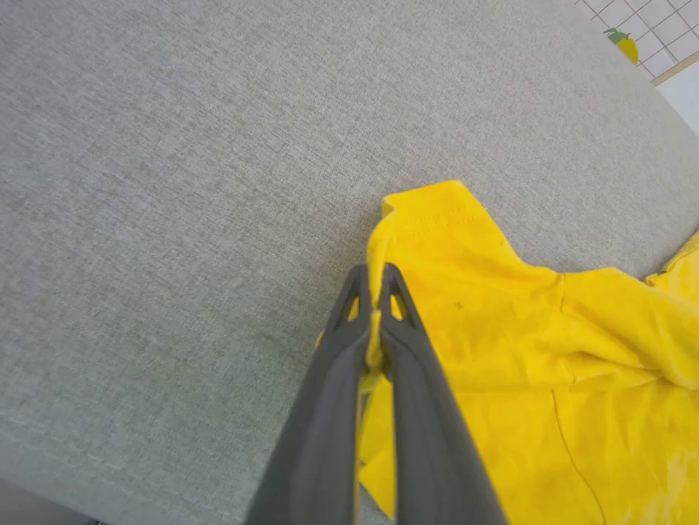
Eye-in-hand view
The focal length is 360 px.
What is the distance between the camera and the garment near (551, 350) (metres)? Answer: About 0.161 metres from the camera.
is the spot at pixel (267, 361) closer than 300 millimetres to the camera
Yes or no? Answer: Yes
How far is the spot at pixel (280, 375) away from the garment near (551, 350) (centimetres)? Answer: My estimate is 12.2 centimetres.
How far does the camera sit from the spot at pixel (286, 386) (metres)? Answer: The spot at pixel (286, 386) sits about 0.134 metres away.
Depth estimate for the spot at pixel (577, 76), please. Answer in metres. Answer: Roughly 0.246 metres.
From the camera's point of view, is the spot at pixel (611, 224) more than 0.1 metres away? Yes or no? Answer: Yes
